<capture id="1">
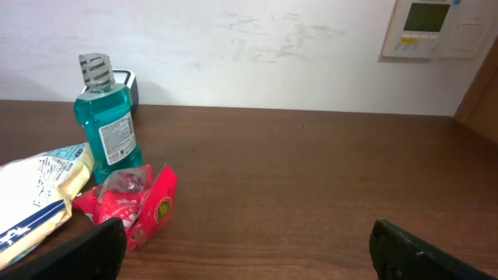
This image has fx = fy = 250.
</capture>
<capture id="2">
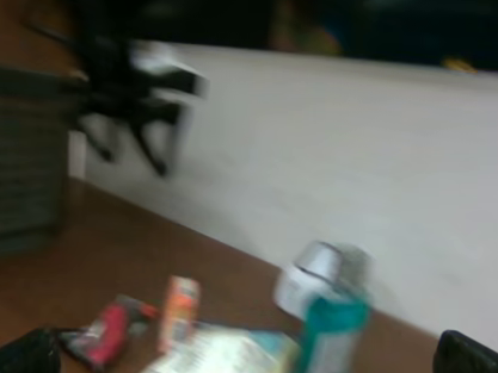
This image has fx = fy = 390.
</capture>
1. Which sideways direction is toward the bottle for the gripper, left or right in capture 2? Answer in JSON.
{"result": "right"}
